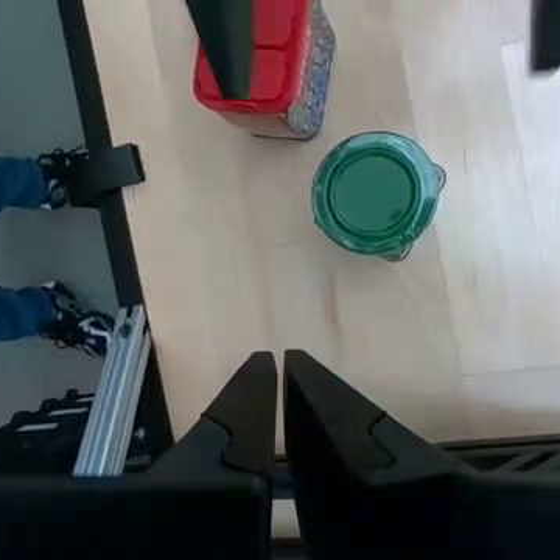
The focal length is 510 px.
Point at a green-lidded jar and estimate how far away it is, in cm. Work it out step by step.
Pixel: (378, 181)
Endpoints: (355, 250), (395, 134)
Span in pixels = √((395 - 355)² + (250 - 134)²) = 123 px
Physical span ≈ 4.3 cm
Depth = focal length · physical span / span in pixels = 510 · 4.3 / 123 = 17.8 cm
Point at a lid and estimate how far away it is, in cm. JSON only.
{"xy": [262, 101], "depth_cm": 21.9}
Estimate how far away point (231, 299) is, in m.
0.318
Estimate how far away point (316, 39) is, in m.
0.237
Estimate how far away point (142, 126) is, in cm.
32.8
